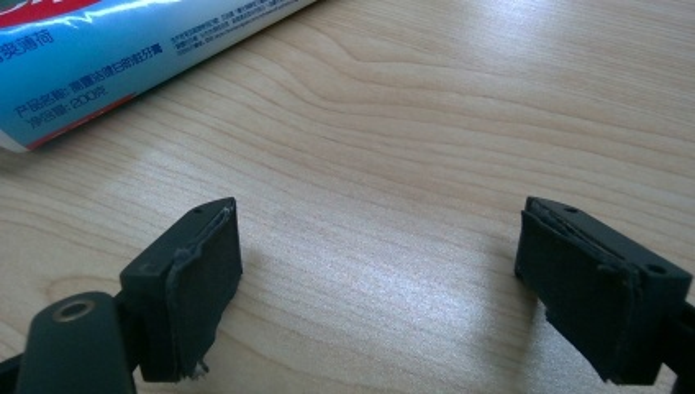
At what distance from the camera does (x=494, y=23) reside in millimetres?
156

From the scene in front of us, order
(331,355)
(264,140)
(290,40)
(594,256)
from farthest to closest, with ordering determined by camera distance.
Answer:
(290,40) > (264,140) > (331,355) > (594,256)

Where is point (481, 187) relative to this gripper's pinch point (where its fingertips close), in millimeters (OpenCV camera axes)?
(35, -9, 4)

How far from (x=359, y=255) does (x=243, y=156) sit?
0.175 ft

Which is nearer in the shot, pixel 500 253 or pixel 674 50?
pixel 500 253

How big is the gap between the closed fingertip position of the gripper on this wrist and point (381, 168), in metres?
0.02

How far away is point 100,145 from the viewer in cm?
12.6

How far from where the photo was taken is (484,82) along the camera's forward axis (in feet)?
0.46

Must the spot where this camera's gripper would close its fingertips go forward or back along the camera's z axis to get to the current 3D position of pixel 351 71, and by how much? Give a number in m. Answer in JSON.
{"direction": "forward", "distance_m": 0.030}

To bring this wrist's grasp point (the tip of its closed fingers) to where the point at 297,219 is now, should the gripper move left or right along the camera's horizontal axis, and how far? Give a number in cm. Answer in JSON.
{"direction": "left", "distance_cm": 2.4}

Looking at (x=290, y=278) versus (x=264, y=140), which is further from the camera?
(x=264, y=140)

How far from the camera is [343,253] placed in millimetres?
107

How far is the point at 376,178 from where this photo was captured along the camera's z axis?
0.390 feet

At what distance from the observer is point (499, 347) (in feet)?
0.31

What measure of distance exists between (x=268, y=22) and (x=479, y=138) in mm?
97

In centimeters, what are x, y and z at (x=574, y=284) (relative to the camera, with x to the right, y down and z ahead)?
(4.4, 1.7, 6.8)

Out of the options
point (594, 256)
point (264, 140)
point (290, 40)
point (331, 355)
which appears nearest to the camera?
point (594, 256)

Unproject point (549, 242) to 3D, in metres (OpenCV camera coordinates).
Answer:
(0.042, 0.010, 0.074)

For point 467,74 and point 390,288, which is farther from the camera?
point 467,74

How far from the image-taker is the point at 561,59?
0.14 metres

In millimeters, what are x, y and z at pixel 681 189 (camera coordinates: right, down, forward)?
(109, -2, 116)

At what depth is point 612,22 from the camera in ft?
0.51

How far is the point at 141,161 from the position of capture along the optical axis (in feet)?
0.40

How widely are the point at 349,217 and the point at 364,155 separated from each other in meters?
0.02

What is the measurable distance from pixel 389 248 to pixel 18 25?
0.13m

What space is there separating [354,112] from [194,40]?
0.06 meters
